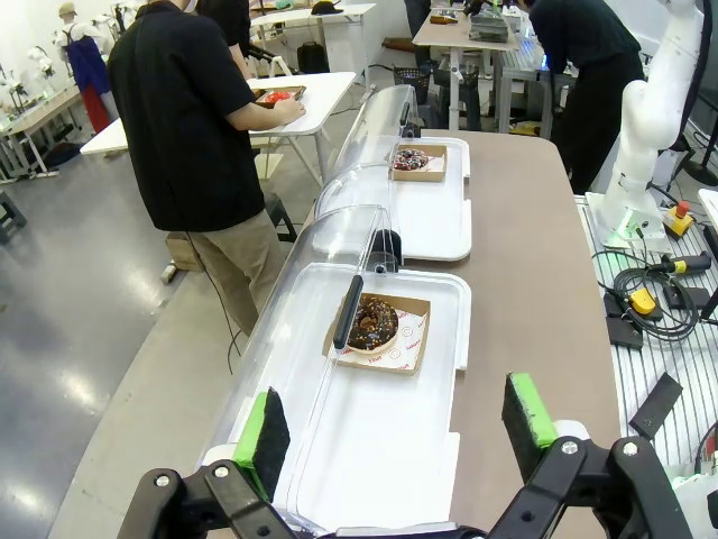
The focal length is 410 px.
Relative to the camera, the spot at [432, 91] is deeper than the spot at [297, 121] by 1.07 m.
Between the spot at [186, 103] and the spot at [44, 347], the one lying at greater depth is the spot at [44, 347].
From the lens, the spot at [90, 359] is about 1.73 m away.
The spot at [153, 276] sits 2.11 m from the camera.
In the real scene, the spot at [131, 230] and the spot at [44, 347] are separated by 0.98 m, point to point.
The distance between the lens and the spot at [131, 230] is 2.43 m.
A straight line from the spot at [153, 276] to the spot at [432, 91] would be 1.98 m long.
